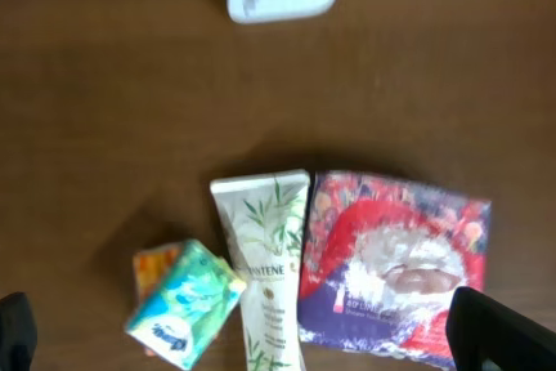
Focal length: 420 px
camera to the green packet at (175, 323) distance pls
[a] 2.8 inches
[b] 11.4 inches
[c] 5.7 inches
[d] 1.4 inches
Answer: b
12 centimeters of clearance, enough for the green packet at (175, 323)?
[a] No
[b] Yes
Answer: b
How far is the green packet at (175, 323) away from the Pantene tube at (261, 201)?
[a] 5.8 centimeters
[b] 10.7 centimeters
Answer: b
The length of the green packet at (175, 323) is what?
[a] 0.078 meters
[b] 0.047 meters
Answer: a
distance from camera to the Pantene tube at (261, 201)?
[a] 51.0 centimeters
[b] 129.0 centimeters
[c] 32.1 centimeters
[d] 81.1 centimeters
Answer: c
